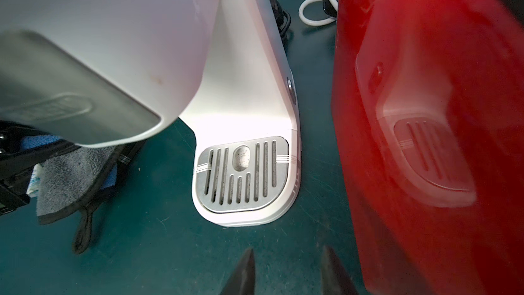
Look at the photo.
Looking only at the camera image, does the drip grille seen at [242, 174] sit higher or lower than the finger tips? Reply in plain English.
The drip grille seen at [242, 174] is higher in the camera image.
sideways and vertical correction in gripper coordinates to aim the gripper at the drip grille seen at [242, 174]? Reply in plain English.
Go 1.7 in left and 1.3 in down.
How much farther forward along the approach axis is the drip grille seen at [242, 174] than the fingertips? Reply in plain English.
Close to 4.9 in.
